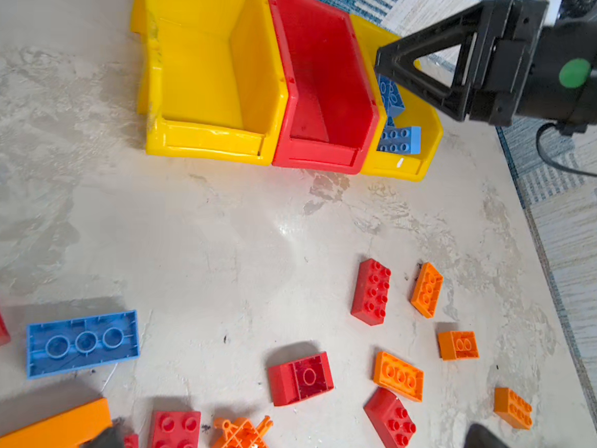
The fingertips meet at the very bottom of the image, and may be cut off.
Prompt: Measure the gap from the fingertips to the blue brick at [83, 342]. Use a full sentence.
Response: Distance from the claw tips to the blue brick at [83, 342] is estimated at 200 mm.

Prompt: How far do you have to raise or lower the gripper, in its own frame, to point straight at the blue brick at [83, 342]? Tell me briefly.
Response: The gripper should go 73 mm down.

